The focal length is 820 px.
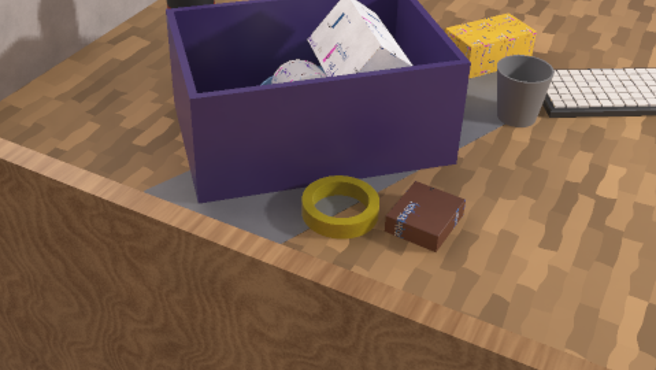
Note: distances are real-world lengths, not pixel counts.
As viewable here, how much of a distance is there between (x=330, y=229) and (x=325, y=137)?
13.0 cm

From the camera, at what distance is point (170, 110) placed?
4.269 ft

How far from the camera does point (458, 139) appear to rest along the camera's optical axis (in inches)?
46.41

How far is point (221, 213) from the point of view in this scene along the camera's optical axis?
1.10 meters

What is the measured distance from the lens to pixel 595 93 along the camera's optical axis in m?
1.34

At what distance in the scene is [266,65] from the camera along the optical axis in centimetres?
130.5

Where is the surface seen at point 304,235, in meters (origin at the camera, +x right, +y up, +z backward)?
(-0.031, -0.065, -1.078)

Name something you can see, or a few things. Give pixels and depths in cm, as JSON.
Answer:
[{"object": "keyboard", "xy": [636, 93], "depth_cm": 134.4}, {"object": "box", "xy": [425, 215], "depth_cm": 107.3}]

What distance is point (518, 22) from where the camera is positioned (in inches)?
56.36

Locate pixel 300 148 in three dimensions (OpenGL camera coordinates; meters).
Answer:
(-0.037, 0.050, -1.110)

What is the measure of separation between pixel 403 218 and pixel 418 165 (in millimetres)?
145

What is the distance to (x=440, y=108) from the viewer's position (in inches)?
44.71

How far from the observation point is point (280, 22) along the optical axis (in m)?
1.26
